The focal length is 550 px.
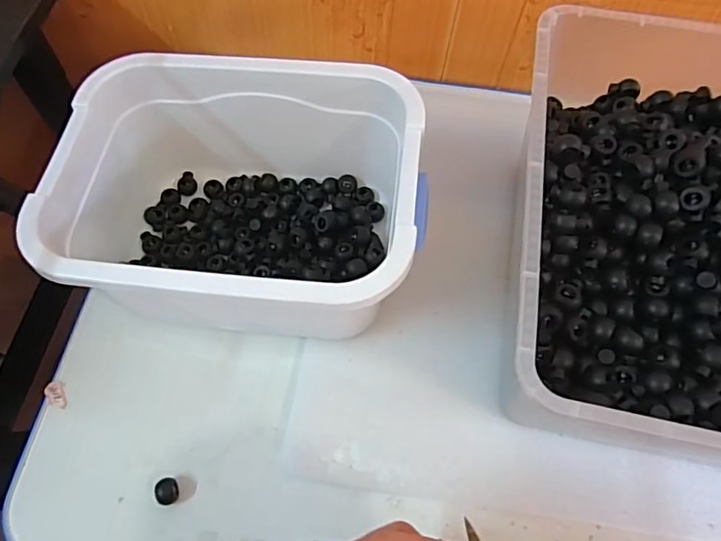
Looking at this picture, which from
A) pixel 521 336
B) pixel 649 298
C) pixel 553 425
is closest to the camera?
pixel 521 336

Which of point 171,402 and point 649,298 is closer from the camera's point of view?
point 649,298

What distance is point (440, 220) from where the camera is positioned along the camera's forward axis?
45.3 cm

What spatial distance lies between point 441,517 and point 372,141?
0.945 feet

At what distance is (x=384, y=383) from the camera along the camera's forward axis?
41.7 centimetres

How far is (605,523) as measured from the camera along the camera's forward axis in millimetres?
386

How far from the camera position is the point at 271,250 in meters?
0.443

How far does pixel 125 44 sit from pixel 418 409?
48.6cm

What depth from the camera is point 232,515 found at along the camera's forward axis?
0.378 metres

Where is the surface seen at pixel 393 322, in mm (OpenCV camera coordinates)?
(26, 42, 436)

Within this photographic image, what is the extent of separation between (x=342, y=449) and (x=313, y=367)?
0.065 metres

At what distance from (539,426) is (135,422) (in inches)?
11.78

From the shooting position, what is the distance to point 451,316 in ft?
1.415

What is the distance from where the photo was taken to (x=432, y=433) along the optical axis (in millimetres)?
400

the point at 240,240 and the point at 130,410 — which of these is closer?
the point at 130,410

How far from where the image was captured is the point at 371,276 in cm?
32.6

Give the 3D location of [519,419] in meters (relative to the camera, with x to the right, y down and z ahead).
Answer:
(0.115, 0.108, 0.402)

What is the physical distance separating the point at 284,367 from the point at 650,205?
10.90 inches

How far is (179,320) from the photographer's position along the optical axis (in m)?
0.438

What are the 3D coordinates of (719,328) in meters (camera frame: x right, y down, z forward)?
(0.204, 0.033, 0.319)

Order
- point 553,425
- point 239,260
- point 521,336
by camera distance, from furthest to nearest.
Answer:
point 239,260 → point 553,425 → point 521,336

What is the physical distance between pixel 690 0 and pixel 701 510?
15.93 inches

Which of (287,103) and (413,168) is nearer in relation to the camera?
(413,168)
